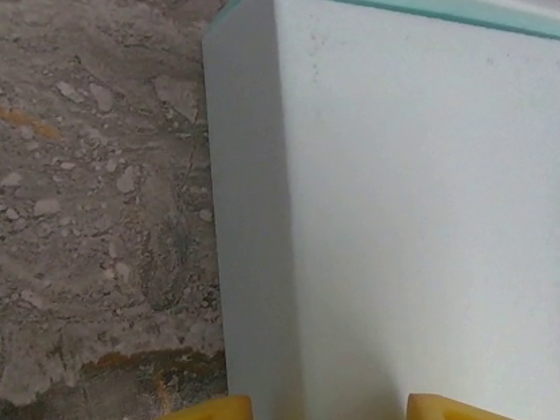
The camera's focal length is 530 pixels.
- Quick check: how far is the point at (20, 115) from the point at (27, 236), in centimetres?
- 2.2 cm
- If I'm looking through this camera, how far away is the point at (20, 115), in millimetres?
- 102 mm
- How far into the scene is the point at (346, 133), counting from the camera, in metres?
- 0.088 m
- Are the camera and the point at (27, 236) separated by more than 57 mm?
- Yes
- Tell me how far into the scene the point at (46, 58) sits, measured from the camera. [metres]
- 0.104 m
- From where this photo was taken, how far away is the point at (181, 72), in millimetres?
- 116 mm
